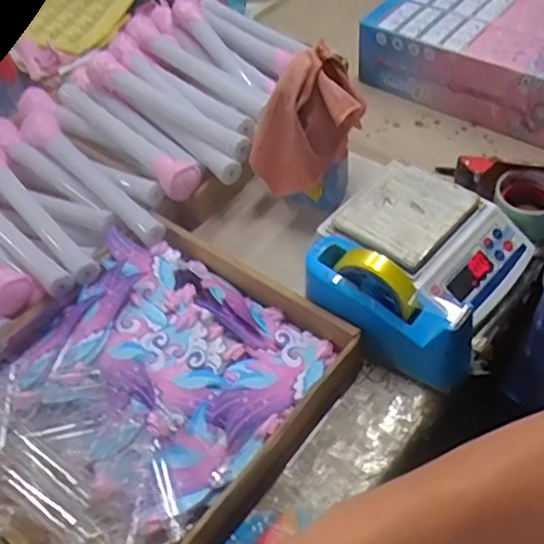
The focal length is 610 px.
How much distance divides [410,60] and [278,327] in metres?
0.530

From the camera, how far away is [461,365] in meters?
0.660

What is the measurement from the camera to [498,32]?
3.065ft

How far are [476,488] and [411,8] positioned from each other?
2.872 ft

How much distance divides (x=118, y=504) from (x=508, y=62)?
2.562 feet

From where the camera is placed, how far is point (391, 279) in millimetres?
638

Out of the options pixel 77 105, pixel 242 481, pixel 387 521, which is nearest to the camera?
pixel 387 521

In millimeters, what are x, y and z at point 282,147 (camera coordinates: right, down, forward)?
(14, -159, 772)

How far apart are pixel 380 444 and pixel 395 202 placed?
0.300m

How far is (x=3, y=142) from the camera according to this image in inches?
36.51

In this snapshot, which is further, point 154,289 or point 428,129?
point 428,129

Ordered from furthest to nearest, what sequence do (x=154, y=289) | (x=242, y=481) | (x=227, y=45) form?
1. (x=227, y=45)
2. (x=154, y=289)
3. (x=242, y=481)

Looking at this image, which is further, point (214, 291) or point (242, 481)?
point (214, 291)

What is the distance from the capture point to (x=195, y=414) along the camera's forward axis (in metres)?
0.631

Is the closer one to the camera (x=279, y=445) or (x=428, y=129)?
(x=279, y=445)

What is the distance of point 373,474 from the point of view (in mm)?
626

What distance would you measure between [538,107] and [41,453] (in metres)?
0.780

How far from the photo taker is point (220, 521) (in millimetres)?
573

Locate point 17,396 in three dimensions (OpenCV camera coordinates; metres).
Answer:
(-0.274, 0.134, 0.654)

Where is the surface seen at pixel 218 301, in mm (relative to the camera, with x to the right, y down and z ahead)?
(-61, 34, 691)

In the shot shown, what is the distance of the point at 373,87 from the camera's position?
3.462ft

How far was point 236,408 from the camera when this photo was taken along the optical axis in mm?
623

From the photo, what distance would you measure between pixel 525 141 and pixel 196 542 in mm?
733
